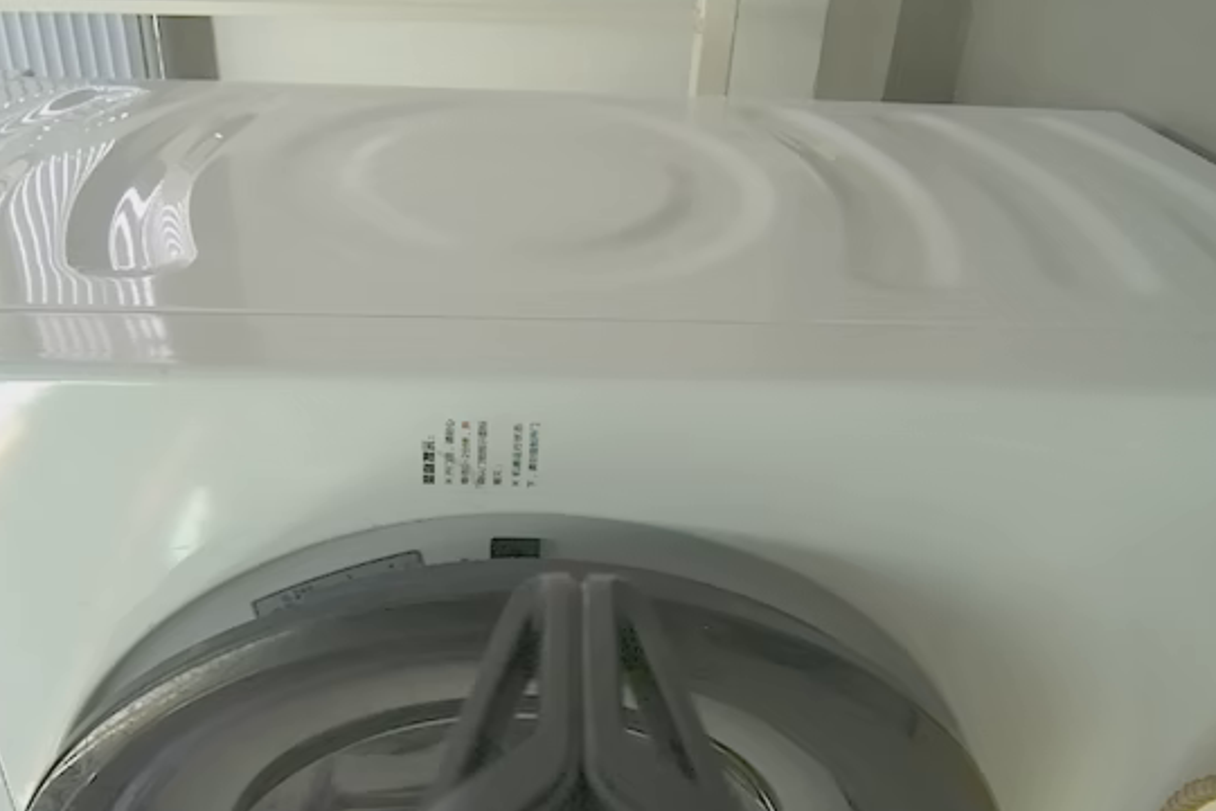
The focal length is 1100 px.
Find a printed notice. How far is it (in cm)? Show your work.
Position in the image: (483, 449)
Edge pixels: (417, 452), (543, 452)
Size in pixels = 543 - 417 = 126 px
Actual size ~ 4.7 cm
Depth = focal length * actual size / size in pixels = 1100 * 4.7 / 126 = 41.0 cm
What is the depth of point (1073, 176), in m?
0.608
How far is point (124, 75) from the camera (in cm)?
112.3
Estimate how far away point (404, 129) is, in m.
0.626
